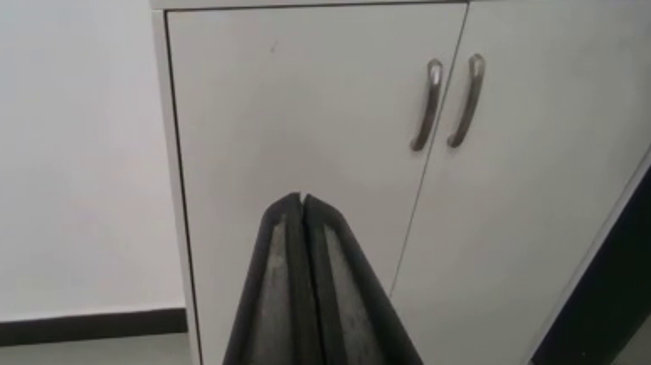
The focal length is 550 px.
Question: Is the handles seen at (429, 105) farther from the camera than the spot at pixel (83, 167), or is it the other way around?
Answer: The spot at pixel (83, 167) is more distant.

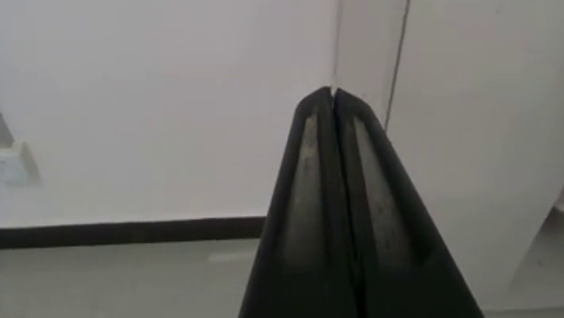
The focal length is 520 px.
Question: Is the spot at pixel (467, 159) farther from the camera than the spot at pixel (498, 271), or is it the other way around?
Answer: The spot at pixel (498, 271) is more distant.

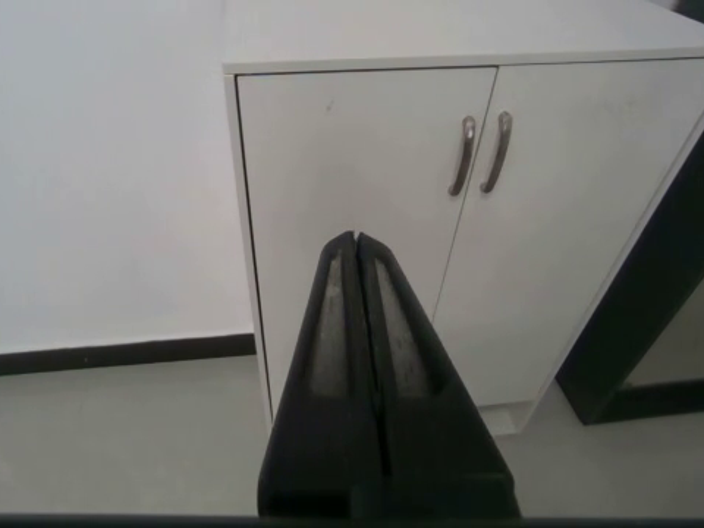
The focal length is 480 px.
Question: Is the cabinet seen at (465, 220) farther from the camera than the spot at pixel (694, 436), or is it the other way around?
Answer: The spot at pixel (694, 436) is more distant.

